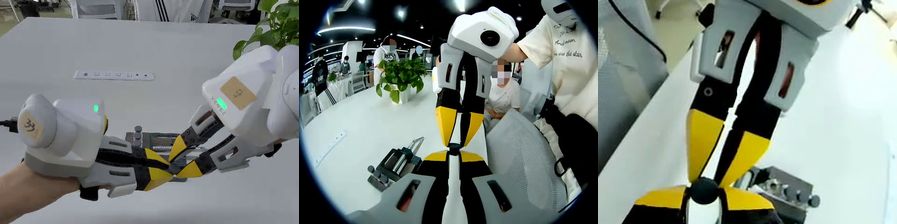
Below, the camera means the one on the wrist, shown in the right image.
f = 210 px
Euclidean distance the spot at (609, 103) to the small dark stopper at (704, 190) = 8.9 in
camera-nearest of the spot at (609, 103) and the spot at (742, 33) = the spot at (742, 33)
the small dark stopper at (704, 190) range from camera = 4.7 in
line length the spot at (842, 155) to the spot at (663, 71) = 15.3 in
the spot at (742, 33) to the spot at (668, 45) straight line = 52.4 in
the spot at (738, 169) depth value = 5.3 in
